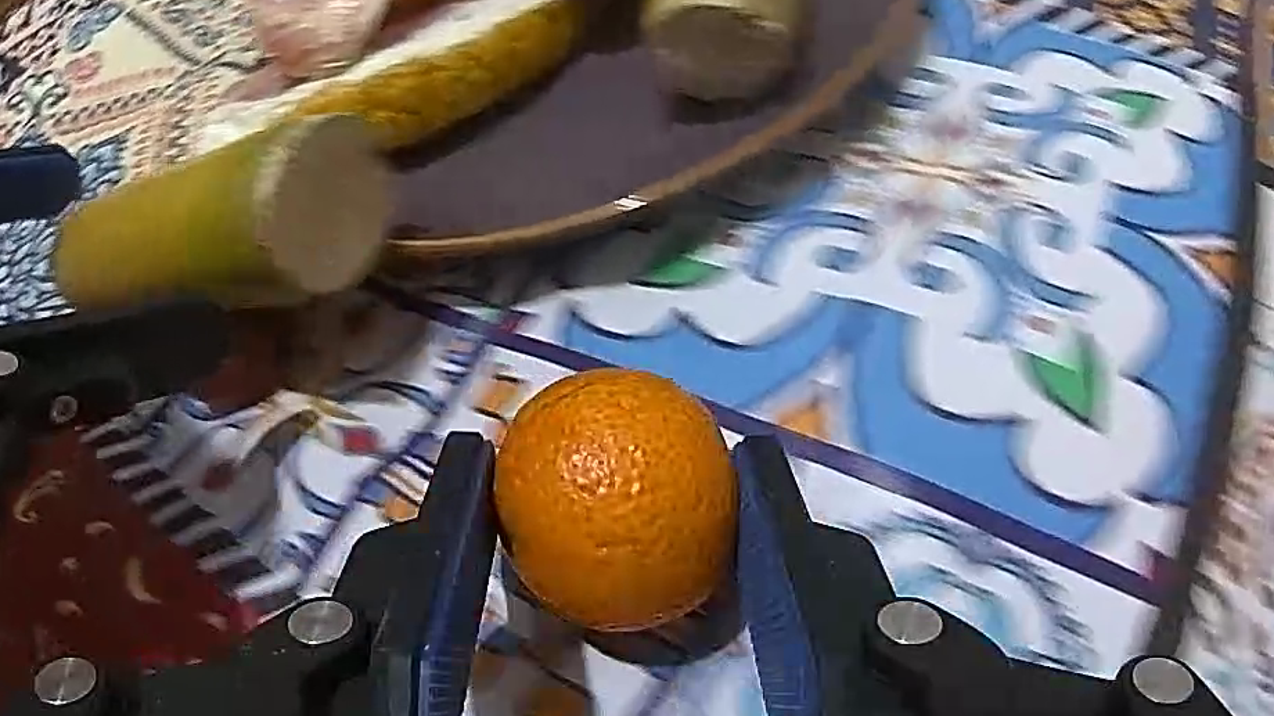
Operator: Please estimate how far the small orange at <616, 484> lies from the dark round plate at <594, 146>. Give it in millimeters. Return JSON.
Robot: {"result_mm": 108}
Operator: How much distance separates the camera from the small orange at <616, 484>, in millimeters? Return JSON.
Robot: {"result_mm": 102}
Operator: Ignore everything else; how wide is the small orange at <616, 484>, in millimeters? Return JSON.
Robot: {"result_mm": 31}
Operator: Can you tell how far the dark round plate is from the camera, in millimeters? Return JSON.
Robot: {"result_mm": 196}
